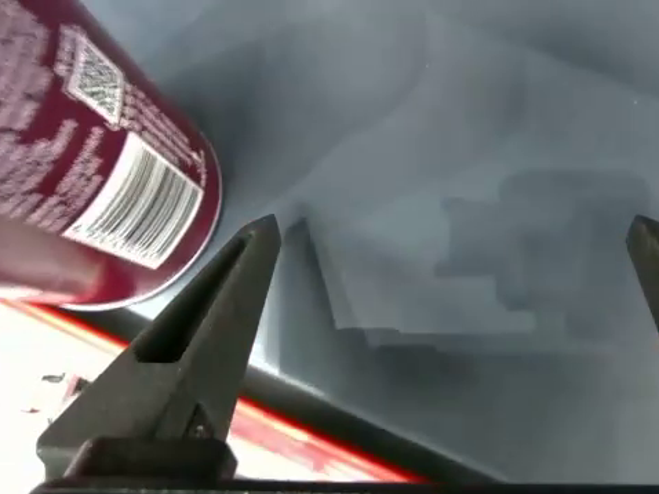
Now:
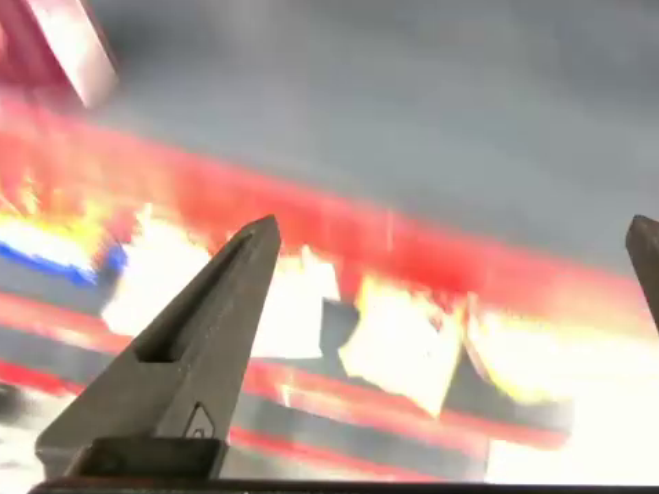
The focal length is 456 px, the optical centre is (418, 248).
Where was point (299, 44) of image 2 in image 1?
[489, 162]
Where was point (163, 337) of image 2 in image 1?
on the gripper
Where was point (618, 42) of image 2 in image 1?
out of view
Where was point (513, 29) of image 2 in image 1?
out of view
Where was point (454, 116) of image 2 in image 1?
out of view
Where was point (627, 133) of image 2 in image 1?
out of view
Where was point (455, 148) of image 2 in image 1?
out of view
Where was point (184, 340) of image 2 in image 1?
on the gripper
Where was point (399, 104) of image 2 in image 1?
out of view
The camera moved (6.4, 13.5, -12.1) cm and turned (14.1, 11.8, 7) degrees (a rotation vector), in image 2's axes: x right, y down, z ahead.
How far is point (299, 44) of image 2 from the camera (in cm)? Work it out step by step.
Same point in image 1: (489, 162)
Lens distortion: small
With the camera's turn undone = (489, 162) rotated by (-14.1, -11.8, -7) degrees = (390, 274)
Parallax in y = 274 − 44 = 230 px
Pixels from centre = 274 − 248 = 26 px
Depth = (focal length × move down − pixels from centre × move ahead) / parallax = (456 × 13.5 − 26 × (-12.1)) / 230 = (6156 − (-314.6)) / 230 = 6470.6 / 230 = 28.1 cm
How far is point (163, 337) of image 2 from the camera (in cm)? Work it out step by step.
Same point in image 1: it moves with the camera, so can't triangulate
Estimated depth ≈ 8.4 cm
